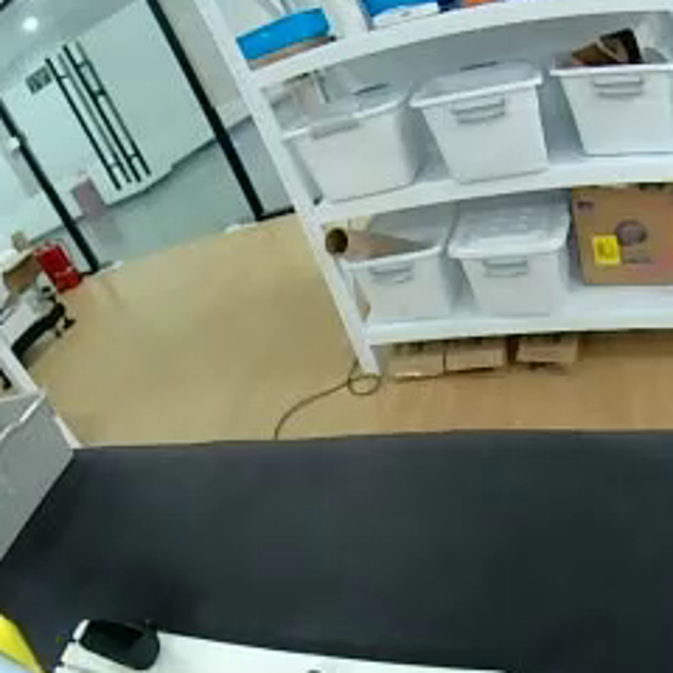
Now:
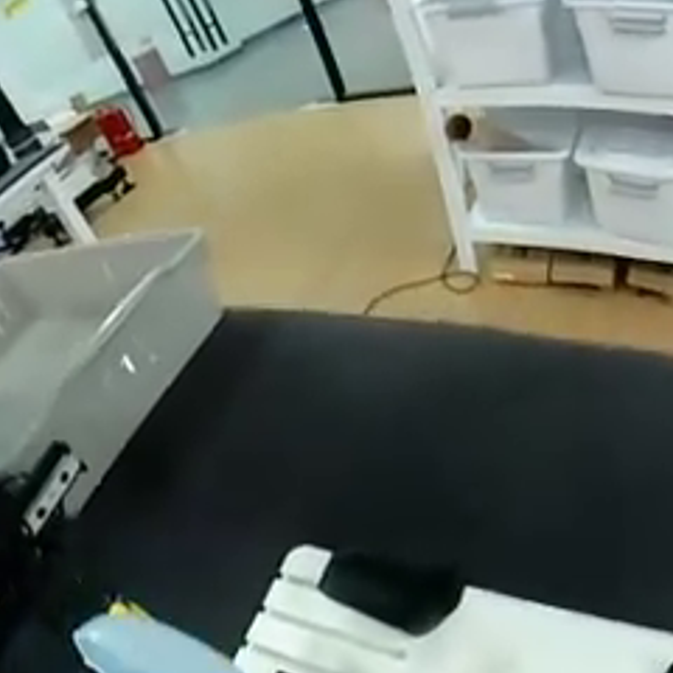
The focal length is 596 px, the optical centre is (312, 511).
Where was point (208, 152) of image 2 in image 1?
[141, 282]
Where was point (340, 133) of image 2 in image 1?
[260, 251]
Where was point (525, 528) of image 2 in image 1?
[231, 594]
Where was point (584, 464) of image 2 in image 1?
[284, 539]
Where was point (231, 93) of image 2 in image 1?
[161, 220]
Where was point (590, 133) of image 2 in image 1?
[465, 221]
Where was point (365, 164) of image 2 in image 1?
[280, 281]
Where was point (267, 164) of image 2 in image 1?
[193, 290]
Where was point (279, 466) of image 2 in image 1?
[87, 569]
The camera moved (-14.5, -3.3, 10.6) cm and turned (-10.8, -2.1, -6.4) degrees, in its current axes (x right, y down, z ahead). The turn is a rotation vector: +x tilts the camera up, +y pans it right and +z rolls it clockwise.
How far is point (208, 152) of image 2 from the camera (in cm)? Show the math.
Match in image 1: (141, 282)
Lens distortion: too large to triangulate
Depth ≈ 305.5 cm
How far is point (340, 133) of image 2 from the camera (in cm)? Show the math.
Match in image 1: (260, 251)
Lens distortion: too large to triangulate
Depth ≈ 259.1 cm
